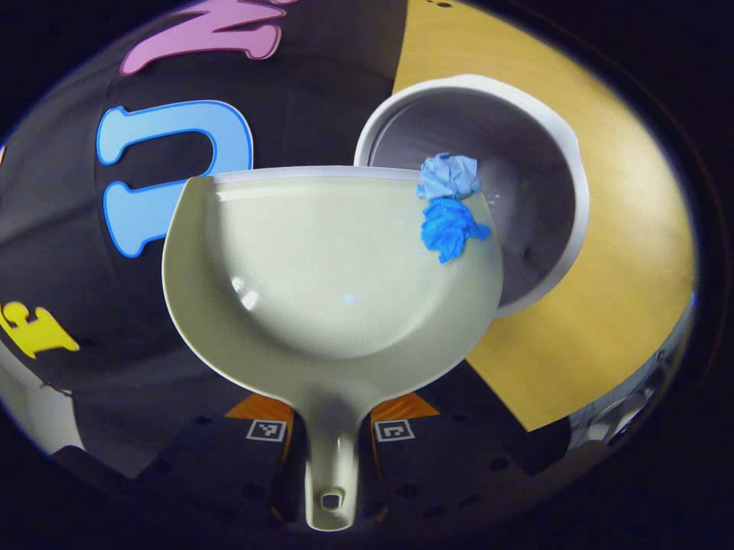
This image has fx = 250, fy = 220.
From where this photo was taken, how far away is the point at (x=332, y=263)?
142 mm
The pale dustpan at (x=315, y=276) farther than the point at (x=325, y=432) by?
53 mm
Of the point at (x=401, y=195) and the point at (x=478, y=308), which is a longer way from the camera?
the point at (x=401, y=195)
